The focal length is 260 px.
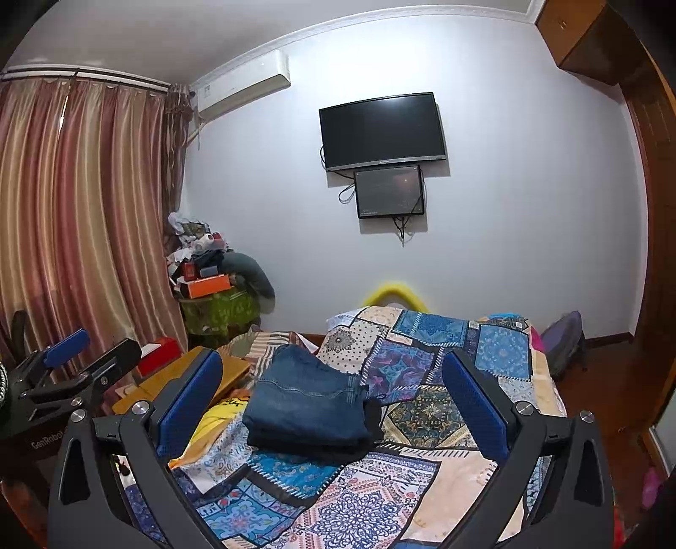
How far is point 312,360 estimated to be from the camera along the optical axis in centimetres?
64.8

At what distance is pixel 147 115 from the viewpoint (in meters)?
1.386

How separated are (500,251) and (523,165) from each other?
559 millimetres

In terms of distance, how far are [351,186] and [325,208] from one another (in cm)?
21.4

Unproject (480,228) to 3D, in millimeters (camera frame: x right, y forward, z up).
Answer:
(880, 1322, 299)

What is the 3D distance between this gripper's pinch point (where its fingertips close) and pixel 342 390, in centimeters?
46.7

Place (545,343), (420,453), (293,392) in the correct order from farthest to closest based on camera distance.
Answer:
(545,343), (293,392), (420,453)

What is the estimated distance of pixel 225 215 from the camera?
188.1 cm

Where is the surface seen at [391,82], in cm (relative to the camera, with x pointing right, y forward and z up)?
(38.1, 125.1, 123.1)

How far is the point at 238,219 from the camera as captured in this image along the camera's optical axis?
1.852 metres

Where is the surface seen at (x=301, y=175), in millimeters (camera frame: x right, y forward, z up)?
(-189, 1612, 683)

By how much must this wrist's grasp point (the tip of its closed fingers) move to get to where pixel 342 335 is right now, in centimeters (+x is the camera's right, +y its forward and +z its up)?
(3.9, 69.5, -14.2)

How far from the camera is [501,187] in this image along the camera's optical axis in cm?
121.2

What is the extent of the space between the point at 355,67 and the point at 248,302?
181.1cm

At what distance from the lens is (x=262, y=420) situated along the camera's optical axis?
431 mm

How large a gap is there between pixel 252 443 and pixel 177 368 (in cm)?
58.8

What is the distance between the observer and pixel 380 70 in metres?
1.244

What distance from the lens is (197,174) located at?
6.187 feet

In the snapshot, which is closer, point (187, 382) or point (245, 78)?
point (187, 382)

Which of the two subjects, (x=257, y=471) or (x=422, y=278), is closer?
(x=257, y=471)

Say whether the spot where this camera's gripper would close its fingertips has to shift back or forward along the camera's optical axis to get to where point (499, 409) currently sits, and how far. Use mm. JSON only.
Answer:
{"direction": "back", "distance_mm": 67}

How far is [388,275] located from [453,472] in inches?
52.49

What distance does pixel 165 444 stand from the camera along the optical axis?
0.064 metres

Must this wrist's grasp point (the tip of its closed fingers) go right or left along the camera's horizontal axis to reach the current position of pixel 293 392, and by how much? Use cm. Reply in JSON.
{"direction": "left", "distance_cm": 8.0}

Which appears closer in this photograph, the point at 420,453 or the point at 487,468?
the point at 487,468

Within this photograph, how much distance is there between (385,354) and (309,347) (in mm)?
472

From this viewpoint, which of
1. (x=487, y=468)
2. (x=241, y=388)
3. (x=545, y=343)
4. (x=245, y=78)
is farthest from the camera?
(x=245, y=78)
